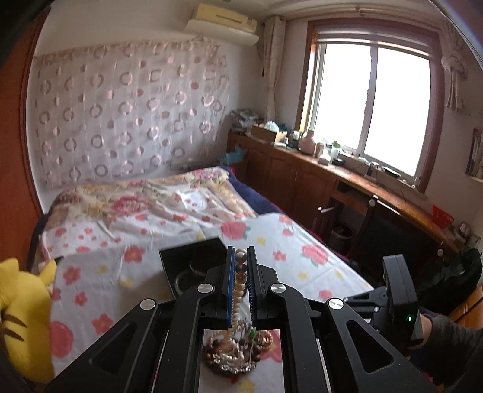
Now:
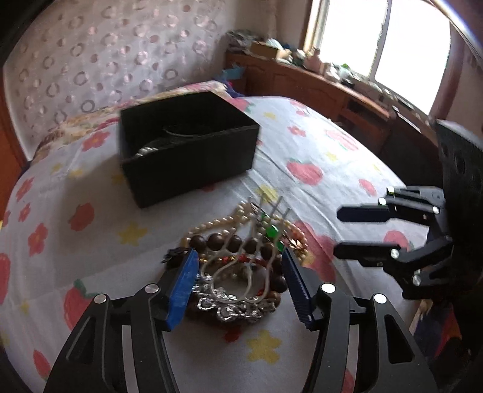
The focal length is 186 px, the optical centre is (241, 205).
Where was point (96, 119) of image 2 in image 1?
[112, 193]
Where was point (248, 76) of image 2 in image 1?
[249, 159]
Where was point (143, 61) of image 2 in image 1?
[154, 136]
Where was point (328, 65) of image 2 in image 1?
[321, 146]
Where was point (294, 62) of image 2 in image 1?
[290, 144]
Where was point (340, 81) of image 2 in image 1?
[331, 161]
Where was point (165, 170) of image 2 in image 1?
hidden
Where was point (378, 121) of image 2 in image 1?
[365, 198]
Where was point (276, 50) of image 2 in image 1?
[274, 134]
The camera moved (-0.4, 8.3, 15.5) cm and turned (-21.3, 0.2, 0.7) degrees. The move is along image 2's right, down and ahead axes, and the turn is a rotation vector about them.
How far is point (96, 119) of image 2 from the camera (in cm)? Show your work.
Match in image 1: (112, 193)
Lens distortion: too large to triangulate
Estimated depth ≈ 78.5 cm
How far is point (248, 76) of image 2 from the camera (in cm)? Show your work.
Match in image 1: (249, 159)
Lens distortion: too large to triangulate
Estimated depth ≈ 155.5 cm
